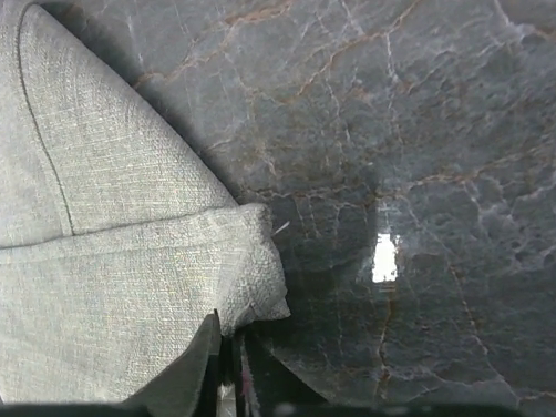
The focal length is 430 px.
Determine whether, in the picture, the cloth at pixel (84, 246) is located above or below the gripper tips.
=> Above.
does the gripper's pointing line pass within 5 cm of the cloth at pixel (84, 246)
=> Nope
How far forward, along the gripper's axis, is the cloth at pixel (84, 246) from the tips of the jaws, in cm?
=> Roughly 5.6 cm.
